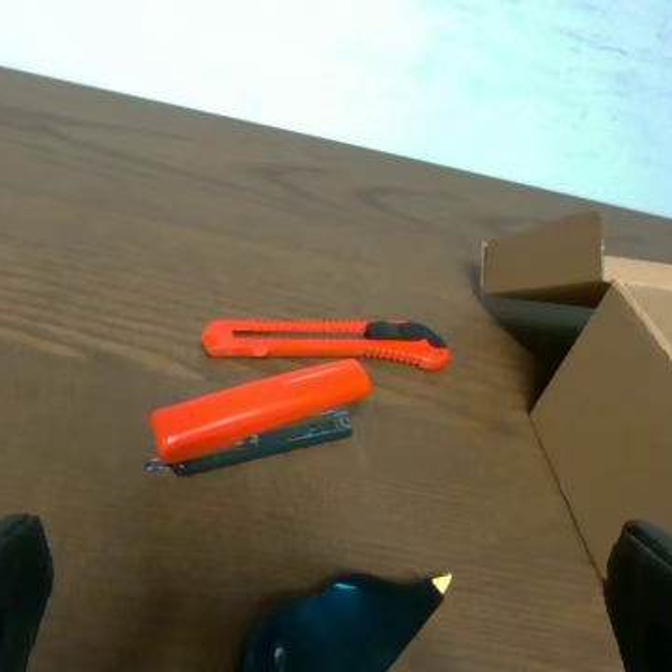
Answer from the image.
Figure out whether the red cutter at pixel [398, 342] lies left or right of the hand. -> Right, I think.
How far must the jaws travel forward to reach the level of the red cutter at pixel [398, 342]? -> Around 25.2 cm forward.
